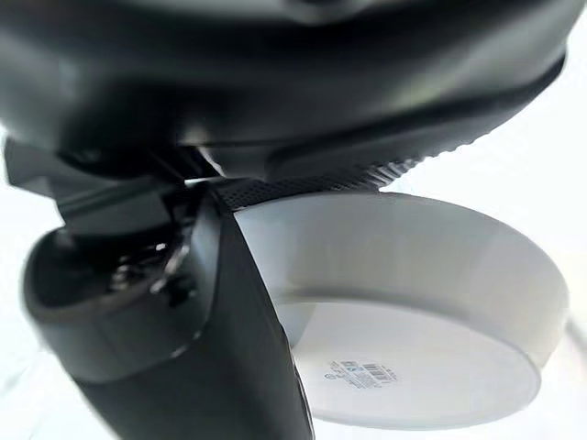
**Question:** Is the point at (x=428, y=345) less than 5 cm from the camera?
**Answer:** nope

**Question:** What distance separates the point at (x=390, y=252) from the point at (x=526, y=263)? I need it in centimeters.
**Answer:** The distance is about 5.8 cm.

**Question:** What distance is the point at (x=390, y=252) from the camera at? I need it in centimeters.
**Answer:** Depth: 10.0 cm.

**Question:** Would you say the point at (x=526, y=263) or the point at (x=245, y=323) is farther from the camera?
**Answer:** The more distant is the point at (x=526, y=263).

